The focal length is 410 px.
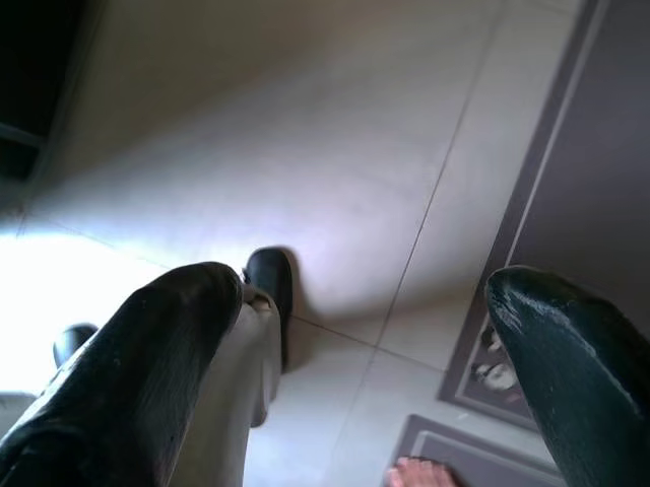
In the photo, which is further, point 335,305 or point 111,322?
point 335,305

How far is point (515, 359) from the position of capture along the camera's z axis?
9.0cm

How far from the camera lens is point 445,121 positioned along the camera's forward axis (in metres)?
0.61

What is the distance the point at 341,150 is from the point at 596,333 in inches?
22.33

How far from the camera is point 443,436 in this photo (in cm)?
64.1

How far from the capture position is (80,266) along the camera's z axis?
63.1 cm

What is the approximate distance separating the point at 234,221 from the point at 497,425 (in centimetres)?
51.6

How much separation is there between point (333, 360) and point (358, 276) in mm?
138

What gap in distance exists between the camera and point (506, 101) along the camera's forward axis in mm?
612

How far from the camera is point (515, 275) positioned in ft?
0.30

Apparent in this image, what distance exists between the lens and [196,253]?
0.63 metres

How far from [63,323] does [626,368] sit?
744 millimetres

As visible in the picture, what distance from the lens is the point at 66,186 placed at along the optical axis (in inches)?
24.91

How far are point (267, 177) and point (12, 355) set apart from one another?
0.49 m

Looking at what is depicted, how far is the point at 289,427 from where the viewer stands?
0.65 meters

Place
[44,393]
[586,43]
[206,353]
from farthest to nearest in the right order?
1. [586,43]
2. [206,353]
3. [44,393]

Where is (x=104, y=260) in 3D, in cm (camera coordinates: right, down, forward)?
(-34.8, 3.3, 63.1)

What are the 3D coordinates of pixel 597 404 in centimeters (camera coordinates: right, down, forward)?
(4.3, 2.6, 6.5)

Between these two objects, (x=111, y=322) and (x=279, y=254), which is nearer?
(x=111, y=322)

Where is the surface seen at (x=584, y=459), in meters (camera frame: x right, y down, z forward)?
(0.044, 0.037, 0.070)

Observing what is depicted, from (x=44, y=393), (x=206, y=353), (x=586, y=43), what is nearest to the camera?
(x=44, y=393)

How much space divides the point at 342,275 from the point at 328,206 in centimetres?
10.7
